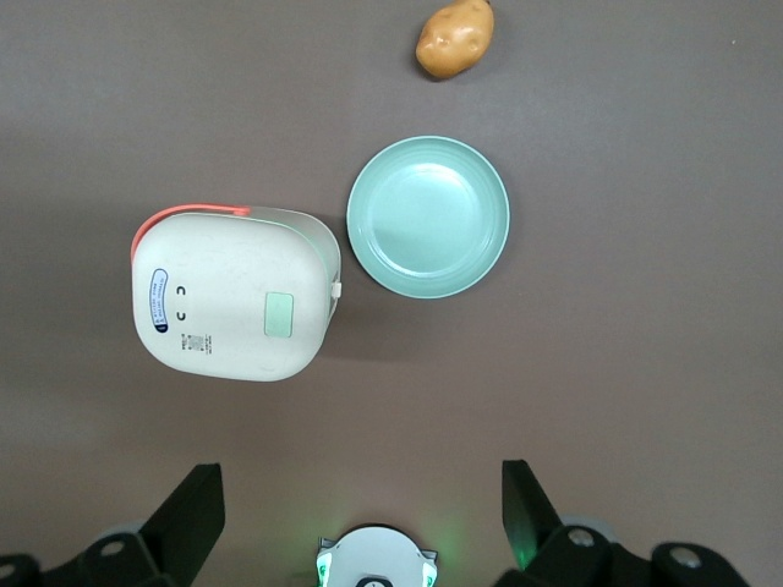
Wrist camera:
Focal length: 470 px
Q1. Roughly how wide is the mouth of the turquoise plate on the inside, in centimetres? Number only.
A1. 18.5

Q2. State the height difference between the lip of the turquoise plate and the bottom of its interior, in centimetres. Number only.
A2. 1.6

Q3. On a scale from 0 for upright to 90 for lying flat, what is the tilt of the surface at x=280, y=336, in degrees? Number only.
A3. 82

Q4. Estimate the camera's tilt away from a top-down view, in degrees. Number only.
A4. 15

